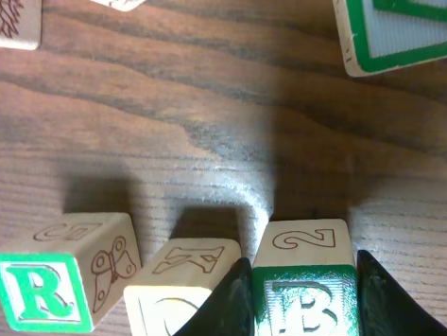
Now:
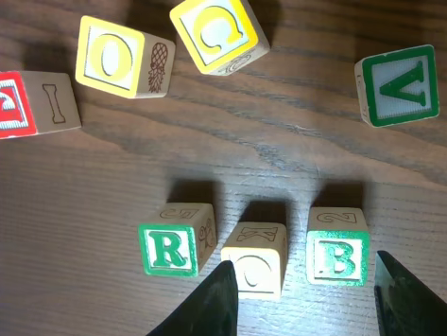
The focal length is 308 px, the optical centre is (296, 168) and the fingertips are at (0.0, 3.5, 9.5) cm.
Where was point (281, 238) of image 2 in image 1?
[226, 264]
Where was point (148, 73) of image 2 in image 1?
out of view
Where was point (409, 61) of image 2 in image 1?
out of view
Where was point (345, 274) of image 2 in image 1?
[321, 332]
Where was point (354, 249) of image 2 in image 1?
[333, 293]
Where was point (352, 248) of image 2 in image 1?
[330, 291]
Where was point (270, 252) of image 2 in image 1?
[202, 292]
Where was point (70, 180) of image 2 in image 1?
out of view
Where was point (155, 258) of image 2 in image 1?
[23, 306]
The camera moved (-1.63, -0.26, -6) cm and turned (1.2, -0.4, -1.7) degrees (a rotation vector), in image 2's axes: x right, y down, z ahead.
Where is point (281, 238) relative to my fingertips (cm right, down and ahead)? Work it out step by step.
In image 1: (226, 264)
Lens distortion: small
Without the rotation = (226, 264) rotated by (-1.2, 0.4, 1.7) degrees = (225, 269)
Disparity in x = 225 - 281 = -56 px
Pixels from centre = 225 - 296 = -71 px
Depth = (focal length * move right - pixels from centre * move ahead) / disparity = (308 * (-1.63) - (-71) * (-6)) / (-56) = (-502.04 - 426) / (-56) = -928.04 / (-56) = 16.6 cm
Right of the camera = (x - centre x) * depth / focal length = (281 - 296) * 16.6 / 308 = -0.8 cm
Down from the camera = (y - centre y) * depth / focal length = (238 - 168) * 16.6 / 308 = 3.8 cm
From the fingertips = (right, down, depth) - fingertips = (-0.8, 3.8, 16.6) - (0.0, 3.5, 9.5) = (-0.8, 0.3, 7.1) cm
Would closing now pinch that exact spot? no
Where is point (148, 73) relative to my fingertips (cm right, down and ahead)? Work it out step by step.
In image 1: out of view, so can't triangulate
Depth: about 14.3 cm
Right of the camera = (x - centre x) * depth / focal length = (148 - 296) * 14.3 / 308 = -6.9 cm
Down from the camera = (y - centre y) * depth / focal length = (73 - 168) * 14.3 / 308 = -4.4 cm
From the fingertips = (right, down, depth) - fingertips = (-6.9, -4.4, 14.3) - (0.0, 3.5, 9.5) = (-6.9, -7.9, 4.8) cm
Would closing now pinch that exact spot? no
